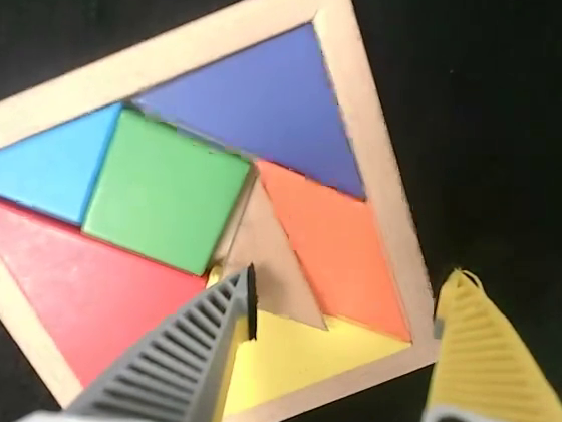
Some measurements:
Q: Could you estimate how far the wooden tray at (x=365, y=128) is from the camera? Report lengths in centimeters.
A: The depth is 12.8 cm.
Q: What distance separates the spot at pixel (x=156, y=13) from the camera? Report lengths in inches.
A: 4.8 in.
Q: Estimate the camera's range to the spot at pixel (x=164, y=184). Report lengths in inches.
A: That's 5.0 in.
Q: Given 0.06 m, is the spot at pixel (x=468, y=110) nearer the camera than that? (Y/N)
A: N
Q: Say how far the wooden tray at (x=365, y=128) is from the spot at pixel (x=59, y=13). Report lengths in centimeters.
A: roughly 8.6 cm
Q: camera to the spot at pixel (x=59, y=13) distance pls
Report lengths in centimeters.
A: The camera is 11.9 cm from the spot at pixel (x=59, y=13).
